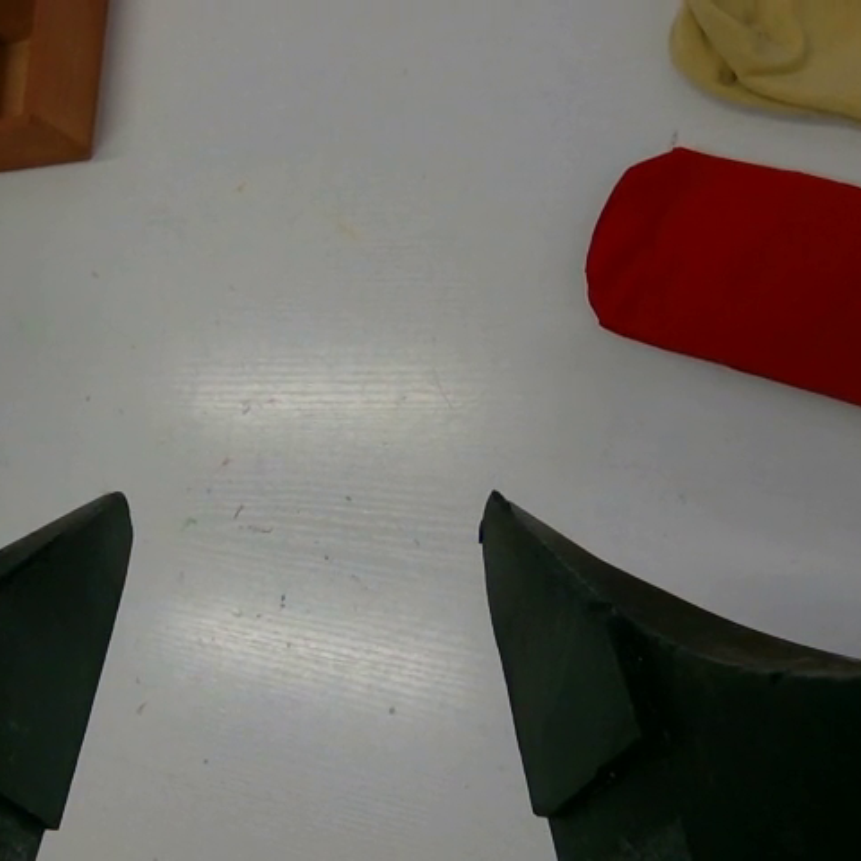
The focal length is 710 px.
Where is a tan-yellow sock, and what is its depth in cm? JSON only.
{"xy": [777, 54], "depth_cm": 27.3}
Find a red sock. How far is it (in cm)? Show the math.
Pixel: (750, 268)
Endpoints: (729, 364), (782, 171)
Apparent size = sqrt((782 - 729)**2 + (364 - 171)**2) = 200 px
Real size ~ 7.9 cm
Distance from the camera = focal length * real size / apparent size = 710 * 7.9 / 200 = 28.0 cm
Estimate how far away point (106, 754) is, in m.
0.396
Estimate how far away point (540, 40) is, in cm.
32.6
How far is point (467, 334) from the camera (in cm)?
33.0
